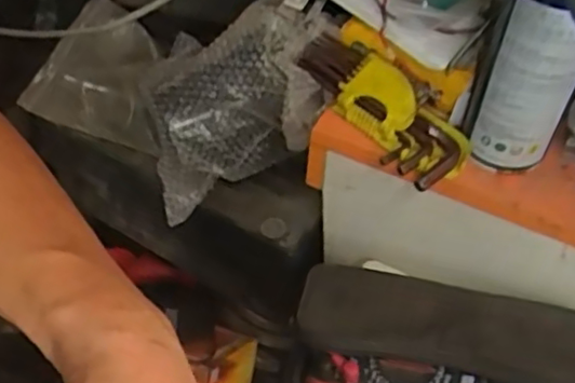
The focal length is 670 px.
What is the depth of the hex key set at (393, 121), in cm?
53.0
